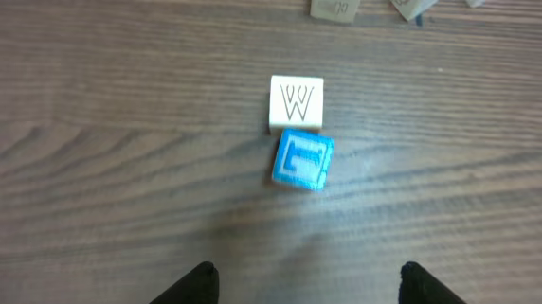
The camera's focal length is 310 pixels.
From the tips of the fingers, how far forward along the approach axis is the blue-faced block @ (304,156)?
Around 0.088 m
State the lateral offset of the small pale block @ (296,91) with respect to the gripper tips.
0.004 m to the left
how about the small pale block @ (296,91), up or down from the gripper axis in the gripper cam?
Up
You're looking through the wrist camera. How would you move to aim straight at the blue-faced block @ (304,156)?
0.001 m to the right, 0.003 m up
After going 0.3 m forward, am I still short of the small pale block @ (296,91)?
No
